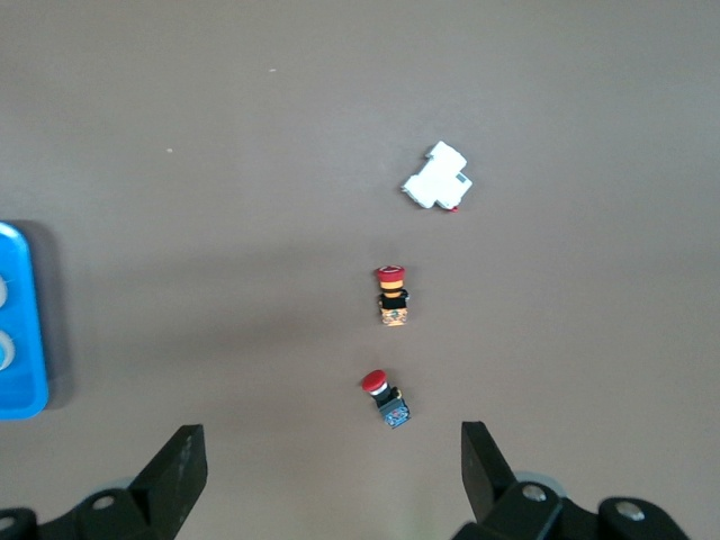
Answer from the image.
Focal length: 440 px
Where along the depth axis is pixel (408, 511), counting from the camera?

Close to 670 mm.

Estimate the camera's range to pixel (80, 23).

526 mm.

Please report the distance between the lens and pixel (314, 134).

Looks like 565 mm.

At what distance from the camera does pixel (315, 303) appear?

Somewhere near 605 mm.

How far is pixel (408, 511) to pixel (315, 303)?

Around 361 mm, point to point.

how far away is pixel (450, 317) from the camera in this shot

619 mm, roughly.

